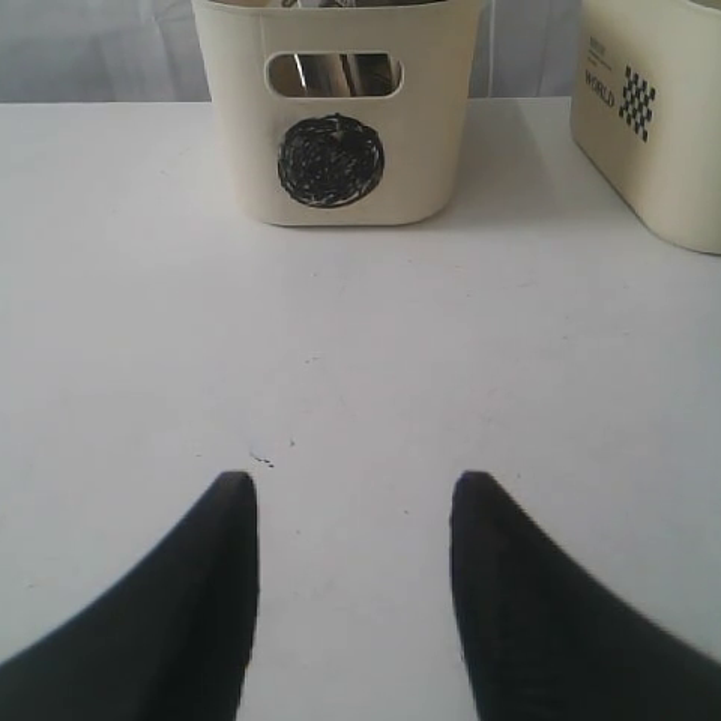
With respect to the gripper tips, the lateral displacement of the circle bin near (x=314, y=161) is 21 millimetres to the left.
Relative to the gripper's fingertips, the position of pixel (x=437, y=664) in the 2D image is lower.
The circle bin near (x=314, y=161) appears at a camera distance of 461 millimetres.
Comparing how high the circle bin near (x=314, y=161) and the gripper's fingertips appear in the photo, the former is higher.
